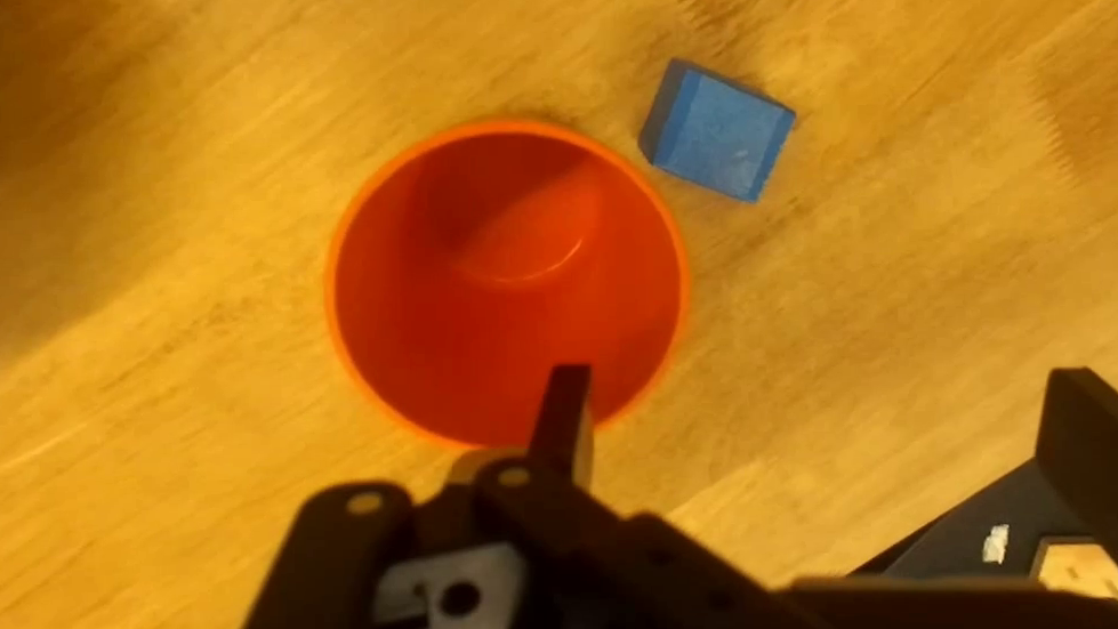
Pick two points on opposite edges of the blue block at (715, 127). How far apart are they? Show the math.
True span ≈ 3.0 cm
Opposite edges: (691, 183), (736, 82)
Apparent span = √((736 − 691)² + (183 − 82)²) = 111 px
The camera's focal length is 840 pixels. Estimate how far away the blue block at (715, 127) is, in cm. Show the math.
Distance from the camera = focal length × true span ÷ apparent span = 840 × 3.0 ÷ 111 = 22.7 cm
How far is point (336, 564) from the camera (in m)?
0.096
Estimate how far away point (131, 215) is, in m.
0.241
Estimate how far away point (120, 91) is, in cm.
22.9
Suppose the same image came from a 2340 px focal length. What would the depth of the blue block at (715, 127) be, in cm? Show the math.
Distance from the camera = focal length × true span ÷ apparent span = 2340 × 3.0 ÷ 111 = 63.2 cm
